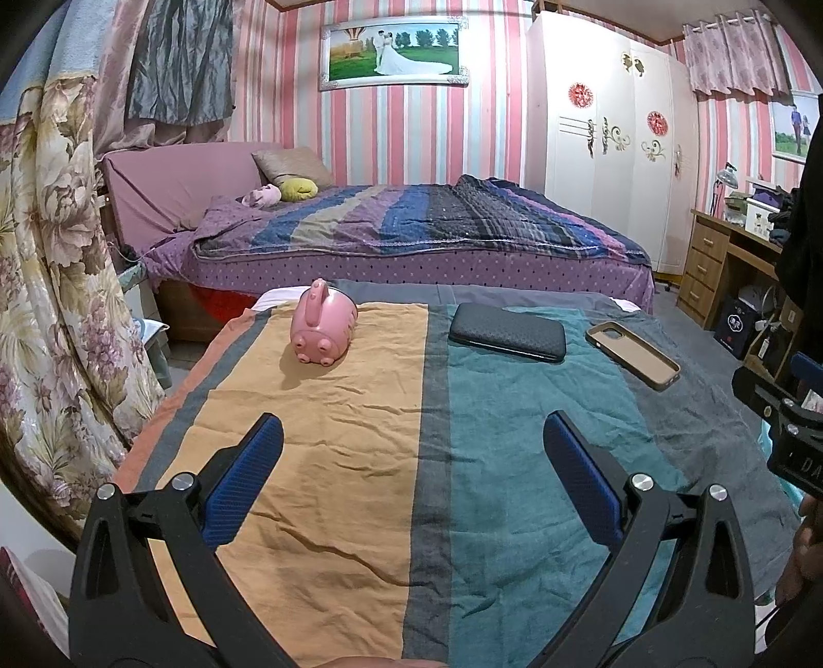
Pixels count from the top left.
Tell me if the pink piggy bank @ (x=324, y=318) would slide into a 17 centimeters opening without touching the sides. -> Yes.
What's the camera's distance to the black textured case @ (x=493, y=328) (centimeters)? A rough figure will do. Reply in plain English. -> Roughly 40 centimeters from the viewpoint.
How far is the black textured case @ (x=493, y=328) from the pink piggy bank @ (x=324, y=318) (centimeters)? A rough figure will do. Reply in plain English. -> Roughly 21 centimeters in a straight line.
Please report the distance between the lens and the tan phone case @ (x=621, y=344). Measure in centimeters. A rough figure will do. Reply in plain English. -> Looks like 38 centimeters.
